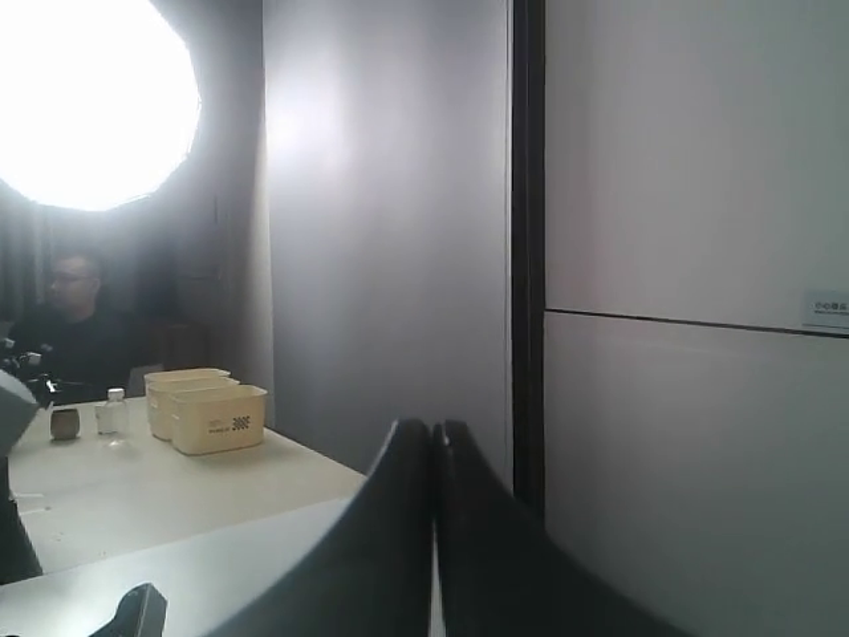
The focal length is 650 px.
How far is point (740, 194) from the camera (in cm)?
125.5
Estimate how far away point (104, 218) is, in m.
2.650
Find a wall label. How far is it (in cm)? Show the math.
Position in the image: (825, 309)
Edges: (825, 291), (825, 329)
Apparent span = 329 - 291 = 38 px
True span ≈ 6.7 cm
Depth = focal length × true span / apparent span = 650 × 6.7 / 38 = 114.6 cm
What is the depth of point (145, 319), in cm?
307.4
